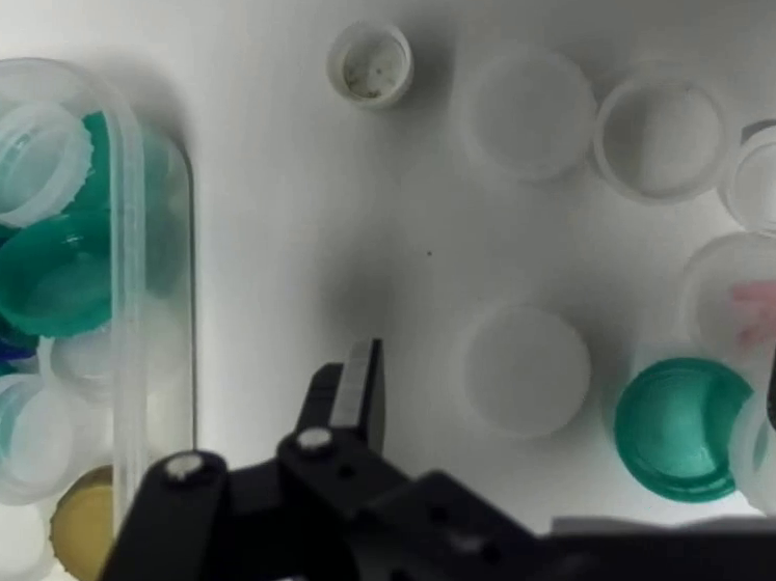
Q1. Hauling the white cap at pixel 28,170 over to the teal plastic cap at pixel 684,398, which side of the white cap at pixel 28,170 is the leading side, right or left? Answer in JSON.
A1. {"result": "right"}

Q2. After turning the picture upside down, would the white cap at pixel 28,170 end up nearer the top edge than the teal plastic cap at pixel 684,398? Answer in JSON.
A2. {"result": "no"}

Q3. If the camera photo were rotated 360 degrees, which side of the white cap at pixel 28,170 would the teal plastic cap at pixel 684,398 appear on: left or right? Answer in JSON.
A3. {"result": "right"}

